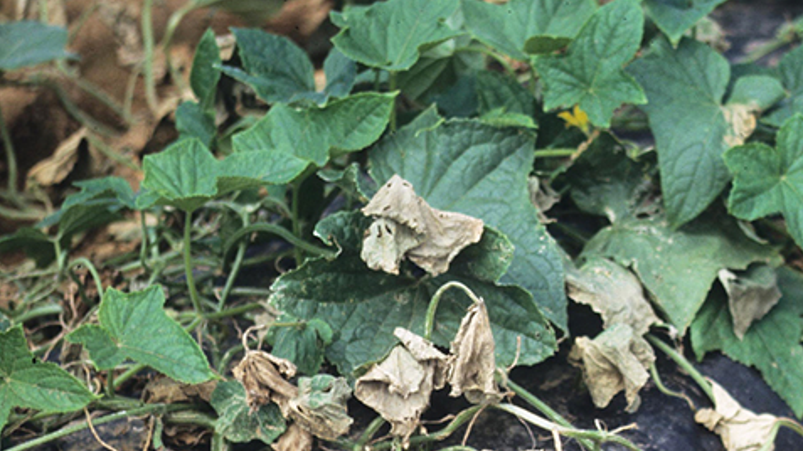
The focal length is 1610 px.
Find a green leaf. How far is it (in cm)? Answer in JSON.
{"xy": [403, 308], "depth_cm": 95.9}
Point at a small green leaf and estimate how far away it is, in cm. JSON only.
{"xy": [679, 259], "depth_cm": 105.5}
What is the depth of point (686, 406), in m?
1.02
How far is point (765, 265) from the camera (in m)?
1.07
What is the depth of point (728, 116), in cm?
107.4
